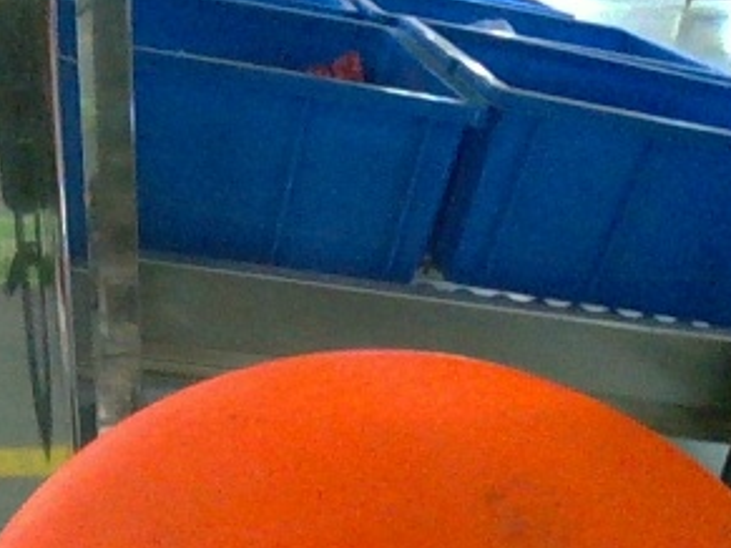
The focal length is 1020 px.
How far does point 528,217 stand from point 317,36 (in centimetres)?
35.5

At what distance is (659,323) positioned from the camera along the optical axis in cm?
94.1

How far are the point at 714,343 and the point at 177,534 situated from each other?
918 millimetres

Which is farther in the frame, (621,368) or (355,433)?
(621,368)

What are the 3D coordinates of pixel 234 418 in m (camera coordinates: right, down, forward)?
(-0.011, 0.012, 0.080)

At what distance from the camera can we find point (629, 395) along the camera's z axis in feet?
3.065

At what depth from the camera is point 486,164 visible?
0.873m

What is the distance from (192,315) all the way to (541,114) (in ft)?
1.062

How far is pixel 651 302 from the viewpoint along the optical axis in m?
0.980

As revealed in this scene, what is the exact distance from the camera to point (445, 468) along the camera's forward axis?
0.251ft

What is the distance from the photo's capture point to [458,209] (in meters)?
0.907

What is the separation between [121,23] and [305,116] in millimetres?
216

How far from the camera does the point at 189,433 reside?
8.0 centimetres

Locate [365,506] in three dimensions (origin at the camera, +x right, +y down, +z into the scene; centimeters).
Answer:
(0.0, 1.7, 7.3)

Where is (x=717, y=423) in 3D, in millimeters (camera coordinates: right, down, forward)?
(322, 141, 971)

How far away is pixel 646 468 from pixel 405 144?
0.773 meters

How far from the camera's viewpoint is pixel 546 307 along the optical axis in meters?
0.906

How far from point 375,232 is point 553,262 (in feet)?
0.558

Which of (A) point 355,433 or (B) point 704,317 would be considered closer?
(A) point 355,433

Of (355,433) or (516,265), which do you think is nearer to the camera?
(355,433)

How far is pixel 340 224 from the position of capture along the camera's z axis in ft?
2.845
